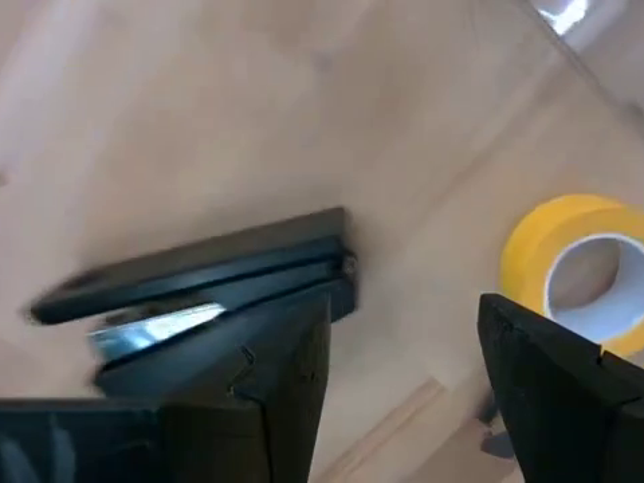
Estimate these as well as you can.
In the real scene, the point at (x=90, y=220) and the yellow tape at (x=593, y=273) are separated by 22.1 cm, point to point.
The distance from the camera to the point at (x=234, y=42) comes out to 17.5 cm.
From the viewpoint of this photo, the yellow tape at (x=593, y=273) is 17.9 cm away.
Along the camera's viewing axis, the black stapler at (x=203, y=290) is 17.5 cm out.
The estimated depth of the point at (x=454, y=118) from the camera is 17.0 cm.
